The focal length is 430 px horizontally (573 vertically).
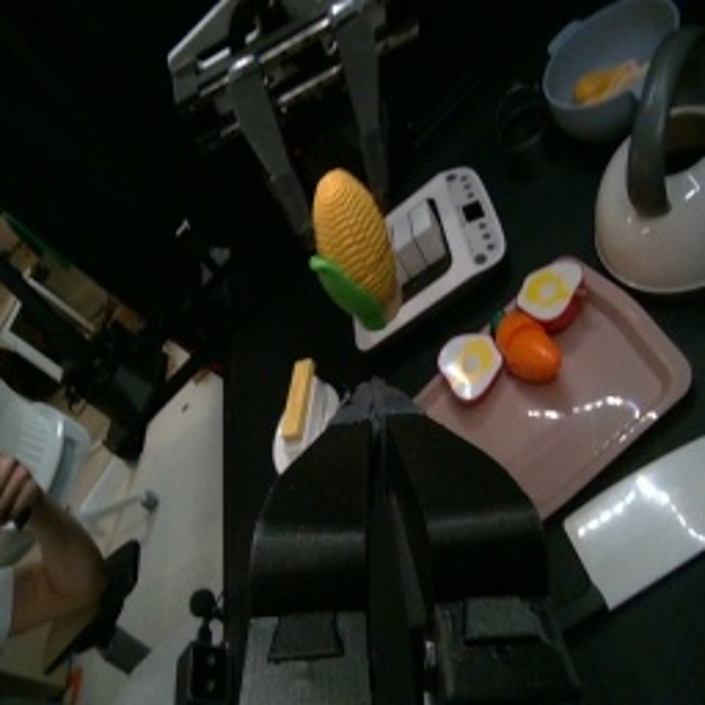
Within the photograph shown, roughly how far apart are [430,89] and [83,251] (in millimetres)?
574

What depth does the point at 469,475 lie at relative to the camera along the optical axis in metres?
0.086

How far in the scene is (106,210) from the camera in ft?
2.182

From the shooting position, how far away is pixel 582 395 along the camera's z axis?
35.0 cm

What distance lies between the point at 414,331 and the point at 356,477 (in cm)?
42.3

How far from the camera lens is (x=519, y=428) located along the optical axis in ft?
1.215

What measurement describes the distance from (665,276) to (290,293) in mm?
527

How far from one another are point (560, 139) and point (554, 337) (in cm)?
21.8

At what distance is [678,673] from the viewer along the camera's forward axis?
24.7 centimetres

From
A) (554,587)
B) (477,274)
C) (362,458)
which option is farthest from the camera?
(477,274)

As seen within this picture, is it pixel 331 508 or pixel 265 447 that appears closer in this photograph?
pixel 331 508

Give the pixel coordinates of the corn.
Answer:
[353,243]

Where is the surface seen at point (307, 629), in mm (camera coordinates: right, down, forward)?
(-8, 34, 70)

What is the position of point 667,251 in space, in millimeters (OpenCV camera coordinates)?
(241, -57, 329)

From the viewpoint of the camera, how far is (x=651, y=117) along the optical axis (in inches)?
12.26

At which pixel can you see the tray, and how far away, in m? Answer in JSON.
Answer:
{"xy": [565, 364], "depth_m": 0.370}

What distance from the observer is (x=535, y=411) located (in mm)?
367

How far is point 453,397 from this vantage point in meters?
0.428

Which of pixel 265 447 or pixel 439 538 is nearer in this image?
pixel 439 538
